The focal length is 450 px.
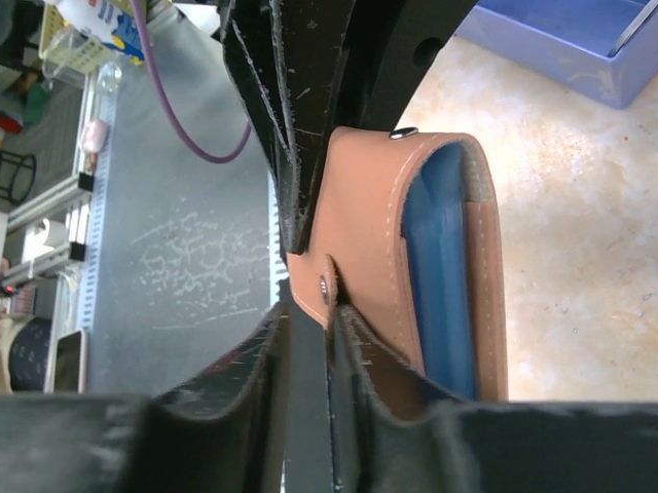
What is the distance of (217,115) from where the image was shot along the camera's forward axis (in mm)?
574

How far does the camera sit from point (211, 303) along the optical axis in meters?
0.501

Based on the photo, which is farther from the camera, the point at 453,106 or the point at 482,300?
the point at 453,106

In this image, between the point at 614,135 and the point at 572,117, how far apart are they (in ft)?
0.106

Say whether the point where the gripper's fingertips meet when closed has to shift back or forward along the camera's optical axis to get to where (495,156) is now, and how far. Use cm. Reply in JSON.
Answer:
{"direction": "forward", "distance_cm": 20.9}

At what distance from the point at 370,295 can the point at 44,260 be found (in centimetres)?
77.7

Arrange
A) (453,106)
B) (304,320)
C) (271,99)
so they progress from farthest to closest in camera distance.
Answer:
(304,320) > (453,106) > (271,99)

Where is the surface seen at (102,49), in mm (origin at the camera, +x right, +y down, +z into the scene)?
(-394, -342, 763)

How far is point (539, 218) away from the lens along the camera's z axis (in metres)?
0.328

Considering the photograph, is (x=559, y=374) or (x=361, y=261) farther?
(x=559, y=374)

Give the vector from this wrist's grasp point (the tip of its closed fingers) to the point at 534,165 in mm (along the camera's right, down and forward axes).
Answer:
(161, -83, 190)

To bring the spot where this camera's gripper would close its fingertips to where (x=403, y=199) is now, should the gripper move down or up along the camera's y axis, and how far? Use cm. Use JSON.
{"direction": "up", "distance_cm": 3.0}

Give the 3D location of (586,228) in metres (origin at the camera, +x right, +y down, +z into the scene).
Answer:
(0.179, -0.012, 0.308)

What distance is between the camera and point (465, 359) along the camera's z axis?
0.316ft

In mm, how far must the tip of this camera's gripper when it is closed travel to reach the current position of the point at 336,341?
32

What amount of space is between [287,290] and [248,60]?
319mm

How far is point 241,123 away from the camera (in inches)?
21.36

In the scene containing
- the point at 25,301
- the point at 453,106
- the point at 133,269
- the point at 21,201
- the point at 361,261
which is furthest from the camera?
the point at 21,201

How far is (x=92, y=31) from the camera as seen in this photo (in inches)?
25.47

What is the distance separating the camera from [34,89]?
3.371 m

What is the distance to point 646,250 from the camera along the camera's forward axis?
28.6 centimetres

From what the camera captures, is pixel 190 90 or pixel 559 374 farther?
pixel 190 90

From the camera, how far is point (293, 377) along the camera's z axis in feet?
1.355

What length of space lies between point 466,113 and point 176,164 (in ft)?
1.297

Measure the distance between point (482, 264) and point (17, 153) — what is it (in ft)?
13.682

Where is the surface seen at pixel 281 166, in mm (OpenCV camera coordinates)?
(-16, -27, 151)

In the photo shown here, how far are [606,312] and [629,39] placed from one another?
0.543 feet
